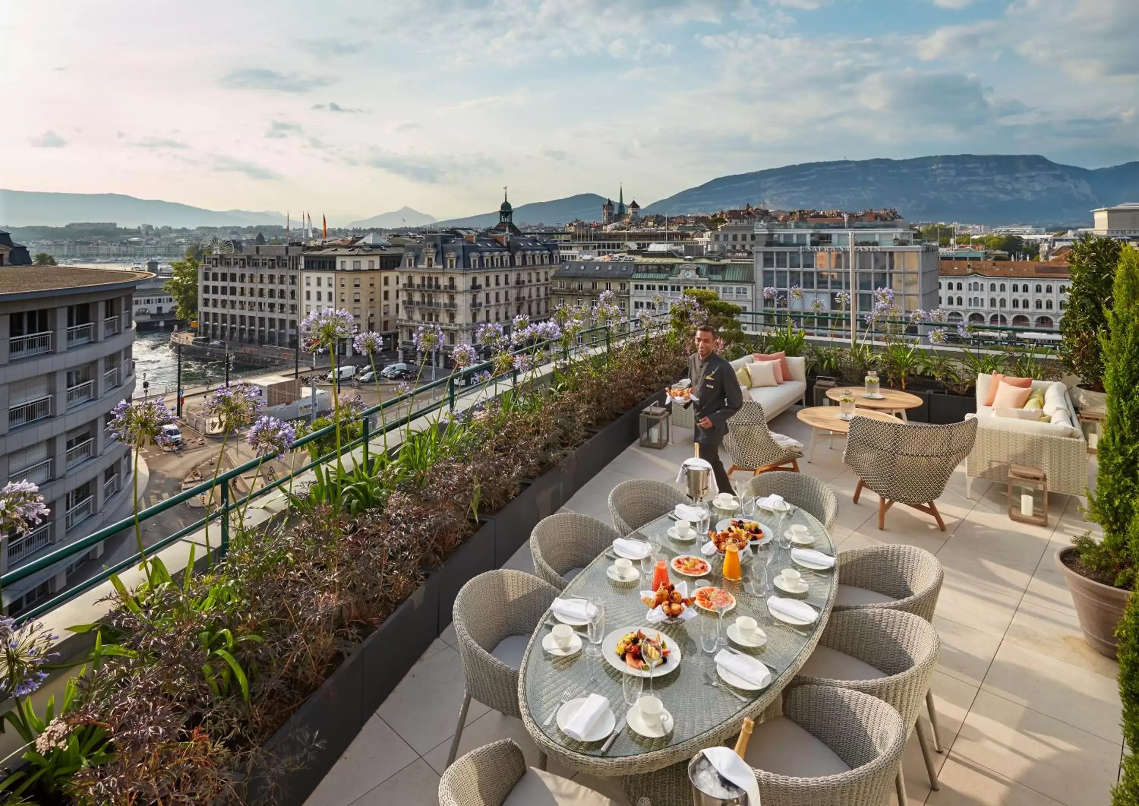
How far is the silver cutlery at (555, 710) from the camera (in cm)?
189.3
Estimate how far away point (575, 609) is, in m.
2.305
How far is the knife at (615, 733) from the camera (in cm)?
175.6
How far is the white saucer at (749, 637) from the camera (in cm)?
213.9
